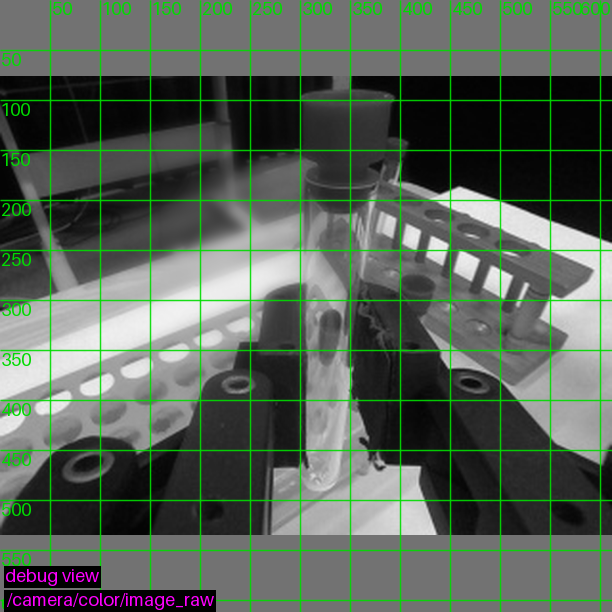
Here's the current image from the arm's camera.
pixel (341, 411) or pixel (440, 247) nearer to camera pixel (341, 411)
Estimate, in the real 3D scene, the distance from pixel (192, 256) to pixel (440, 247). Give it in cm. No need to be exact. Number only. 27
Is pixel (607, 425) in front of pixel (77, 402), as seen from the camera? No.
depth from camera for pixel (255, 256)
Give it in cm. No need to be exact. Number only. 46
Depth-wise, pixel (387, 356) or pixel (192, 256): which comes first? pixel (387, 356)
